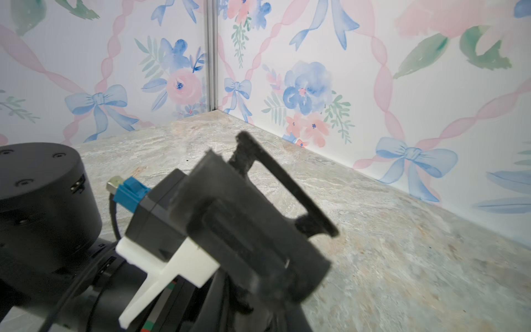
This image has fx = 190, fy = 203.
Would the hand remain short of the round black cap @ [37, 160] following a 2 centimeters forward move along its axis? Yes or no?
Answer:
Yes
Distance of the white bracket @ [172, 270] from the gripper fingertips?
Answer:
Roughly 4.0 centimeters
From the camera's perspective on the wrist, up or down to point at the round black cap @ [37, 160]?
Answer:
Up
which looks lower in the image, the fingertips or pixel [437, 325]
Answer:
Pixel [437, 325]
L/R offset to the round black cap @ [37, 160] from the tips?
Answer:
Left by 12.8 centimeters
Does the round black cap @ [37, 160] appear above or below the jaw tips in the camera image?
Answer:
Above
